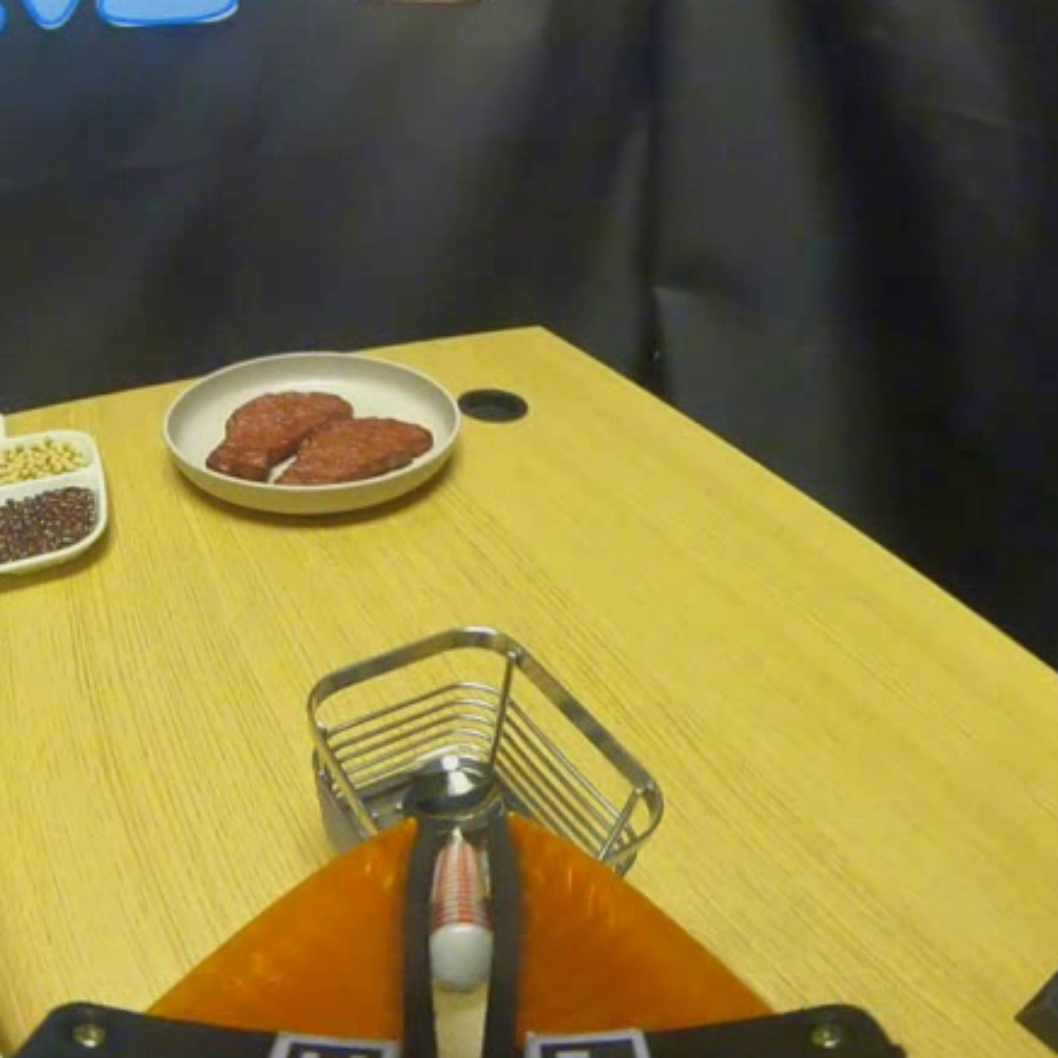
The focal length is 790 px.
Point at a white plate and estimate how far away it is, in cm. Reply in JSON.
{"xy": [374, 383], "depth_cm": 56.5}
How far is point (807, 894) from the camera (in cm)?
24.0
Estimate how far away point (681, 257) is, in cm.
93.1
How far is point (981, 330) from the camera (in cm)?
66.8
